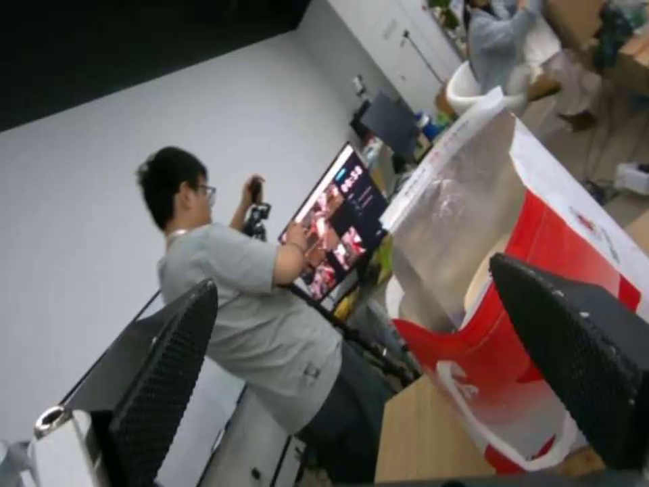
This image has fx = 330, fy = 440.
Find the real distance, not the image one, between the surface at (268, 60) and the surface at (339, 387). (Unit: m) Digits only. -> 5.10
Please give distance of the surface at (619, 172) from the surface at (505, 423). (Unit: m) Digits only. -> 1.74
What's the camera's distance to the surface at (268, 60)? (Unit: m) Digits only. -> 5.29
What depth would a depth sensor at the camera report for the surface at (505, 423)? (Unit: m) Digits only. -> 0.41
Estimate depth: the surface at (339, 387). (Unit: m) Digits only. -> 1.05
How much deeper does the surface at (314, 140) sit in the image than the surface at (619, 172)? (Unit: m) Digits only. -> 3.58
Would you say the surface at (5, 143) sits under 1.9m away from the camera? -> No
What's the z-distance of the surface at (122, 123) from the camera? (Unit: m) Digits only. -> 3.15
